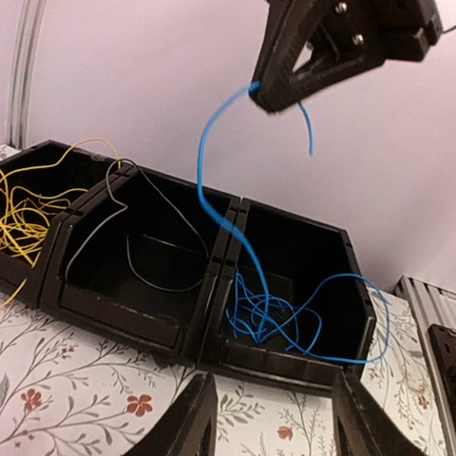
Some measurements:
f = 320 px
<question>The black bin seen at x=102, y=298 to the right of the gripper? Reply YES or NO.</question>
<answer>NO.</answer>
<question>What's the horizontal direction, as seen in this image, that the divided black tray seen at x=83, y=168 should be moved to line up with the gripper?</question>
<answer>right</answer>
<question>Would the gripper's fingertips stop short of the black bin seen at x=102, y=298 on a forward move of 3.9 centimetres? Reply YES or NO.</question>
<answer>YES.</answer>
